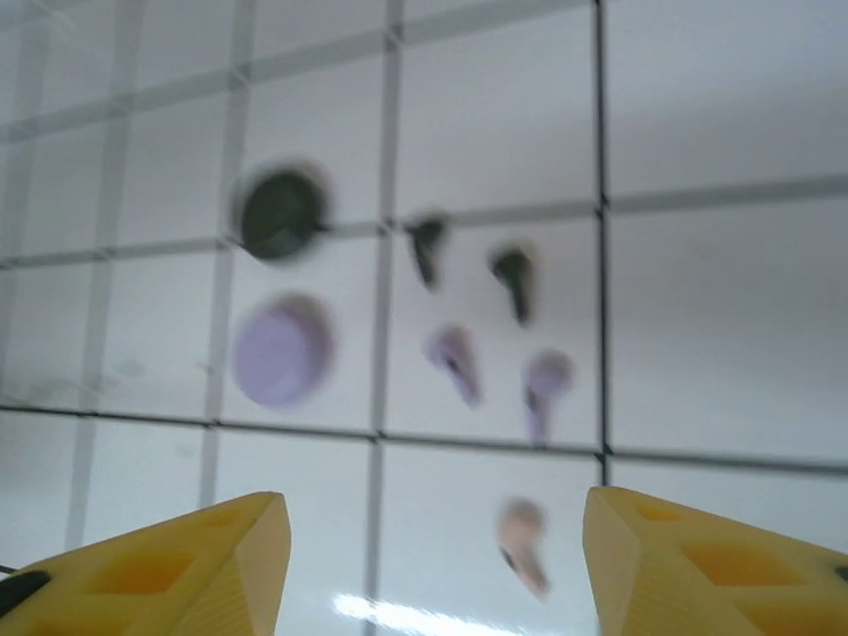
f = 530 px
forward gripper travel left to the tiles seen at (689, 330) (inches):
4.3
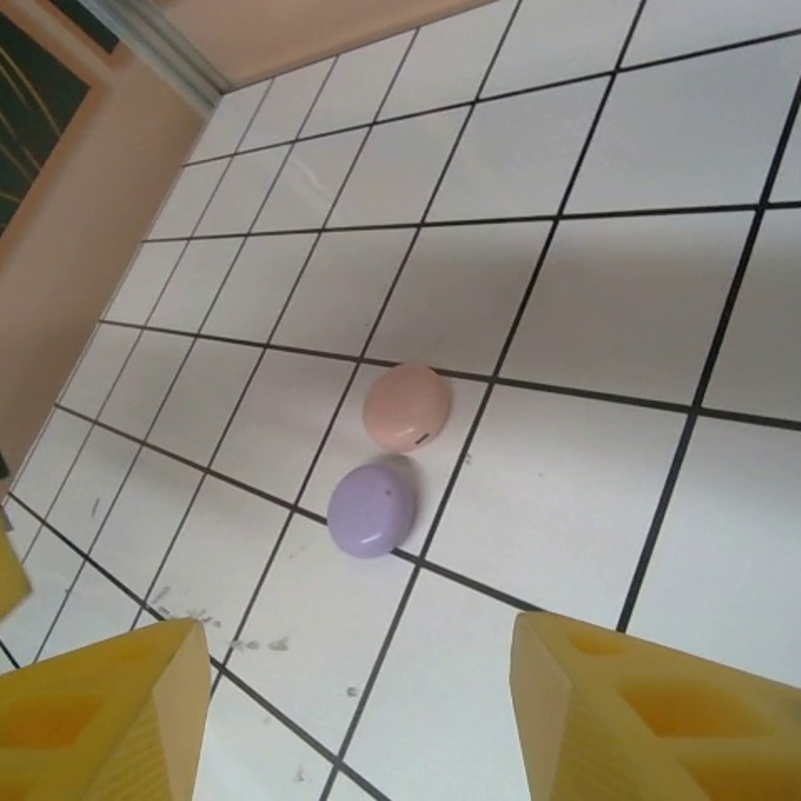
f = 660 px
forward gripper travel left to the pink case seen at (408, 406) (inches):
9.6
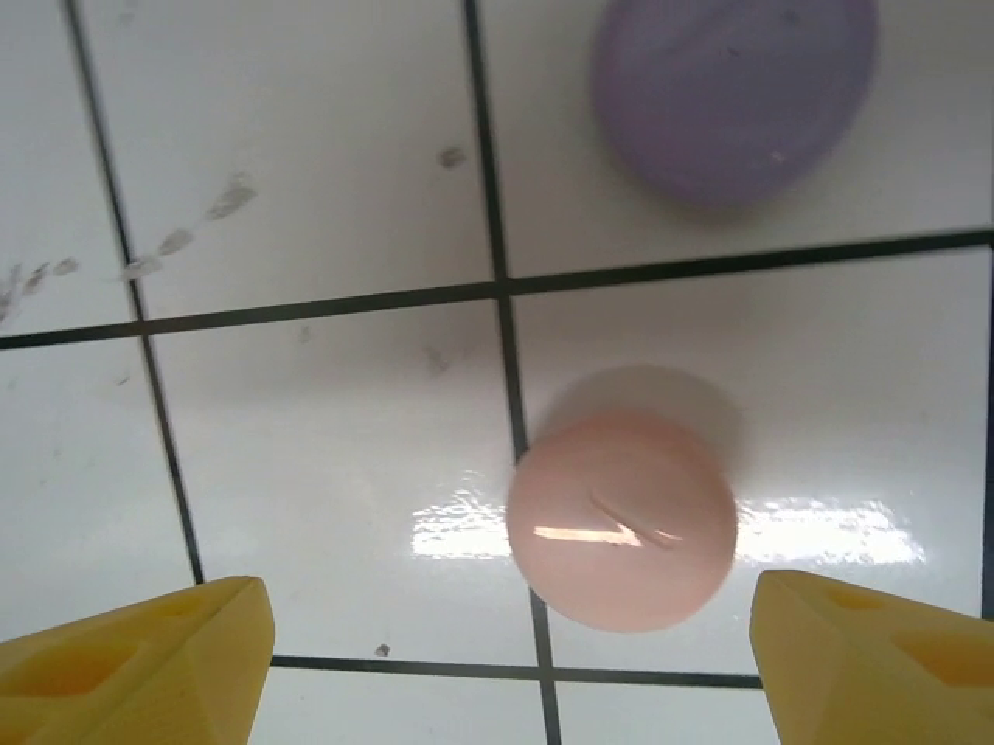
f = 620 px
forward gripper travel left to the closed round pink charging case seen at (622, 519) (inches):
1.3
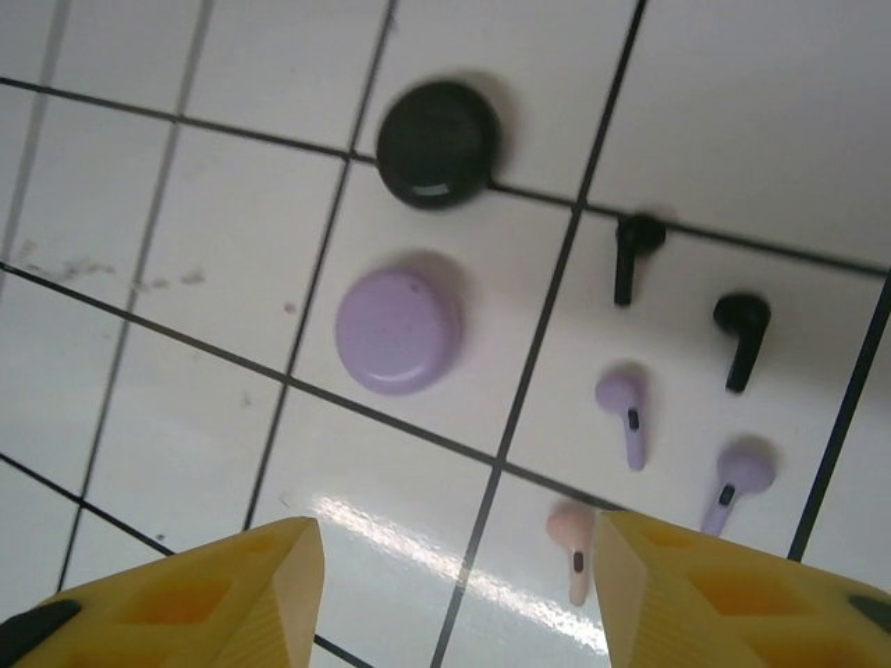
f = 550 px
forward gripper travel left to the pink earbud (inches):
2.9
